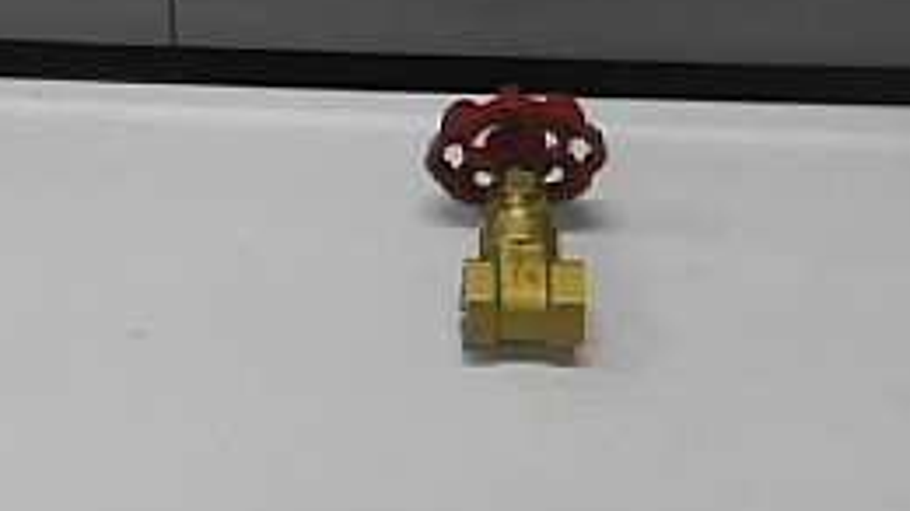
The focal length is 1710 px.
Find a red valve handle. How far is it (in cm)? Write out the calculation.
Location: (512, 131)
Edges: (431, 146), (602, 139)
Size in pixels = √((602 − 431)² + (146 − 139)²) = 171 px
True size ≈ 5.0 cm
Depth = focal length × true size ÷ size in pixels = 1710 × 5.0 ÷ 171 = 50.0 cm
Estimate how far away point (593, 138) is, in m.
0.496
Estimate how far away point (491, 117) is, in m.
0.484
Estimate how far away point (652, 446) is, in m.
0.459
